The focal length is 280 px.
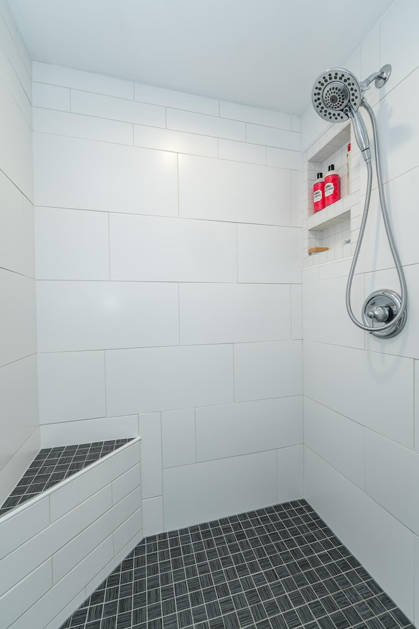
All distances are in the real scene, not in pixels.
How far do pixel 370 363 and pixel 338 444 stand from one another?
1.36ft

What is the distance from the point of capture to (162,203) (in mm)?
1243

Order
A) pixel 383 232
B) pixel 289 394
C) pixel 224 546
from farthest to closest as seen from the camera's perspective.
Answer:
1. pixel 289 394
2. pixel 224 546
3. pixel 383 232

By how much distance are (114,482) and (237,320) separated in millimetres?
848

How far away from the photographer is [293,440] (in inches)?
56.6

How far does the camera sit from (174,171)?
4.12 ft

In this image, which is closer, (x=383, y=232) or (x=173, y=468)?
(x=383, y=232)

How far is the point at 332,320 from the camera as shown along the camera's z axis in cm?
123

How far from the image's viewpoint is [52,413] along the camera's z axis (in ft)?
3.72

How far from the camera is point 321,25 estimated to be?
988 mm

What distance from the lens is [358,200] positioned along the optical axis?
109 cm

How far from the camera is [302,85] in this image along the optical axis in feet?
4.09

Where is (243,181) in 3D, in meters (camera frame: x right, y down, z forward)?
(0.16, -0.64, 1.35)

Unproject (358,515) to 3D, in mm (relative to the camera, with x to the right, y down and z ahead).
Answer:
(583, 786, 1092)

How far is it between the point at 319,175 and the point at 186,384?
119 centimetres

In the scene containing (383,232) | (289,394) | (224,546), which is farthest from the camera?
(289,394)

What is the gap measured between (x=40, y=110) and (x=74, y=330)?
89cm

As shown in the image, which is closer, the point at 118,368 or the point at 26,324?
the point at 26,324

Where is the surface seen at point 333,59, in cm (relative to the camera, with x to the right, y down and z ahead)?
(50, -103, 113)

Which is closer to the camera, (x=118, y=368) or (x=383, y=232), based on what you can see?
(x=383, y=232)

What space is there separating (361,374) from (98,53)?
1.61 m

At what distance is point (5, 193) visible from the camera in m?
0.87

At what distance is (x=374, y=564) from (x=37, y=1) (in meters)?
2.24
